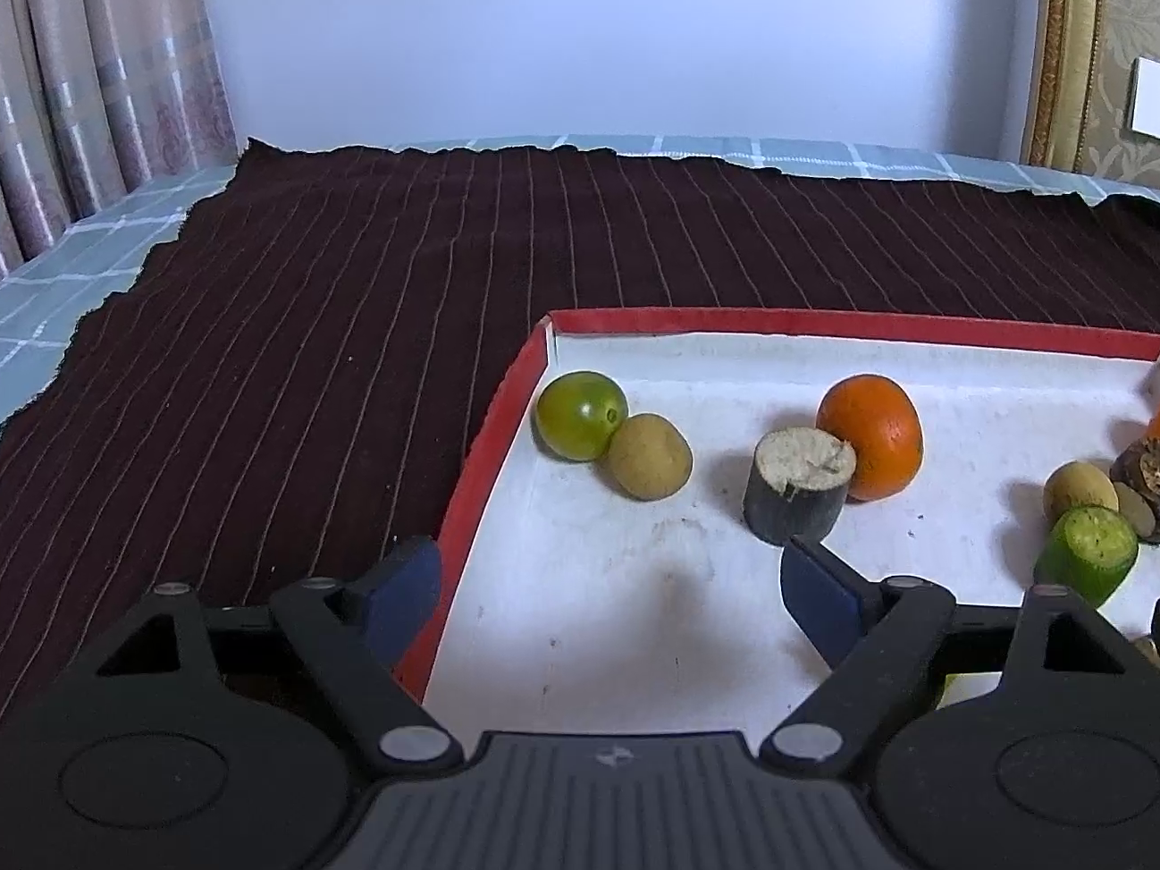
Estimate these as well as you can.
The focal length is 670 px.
Operator: Which direction, right or left as seen in the image, should the orange at [870, 414] be nudged to get it farther from the green fruit at [582, 409]?
A. right B. left
Robot: A. right
Operator: Counting objects from the left edge of the photo, would the orange at [870, 414] be counted before the green fruit at [582, 409]?
A. no B. yes
Robot: A. no
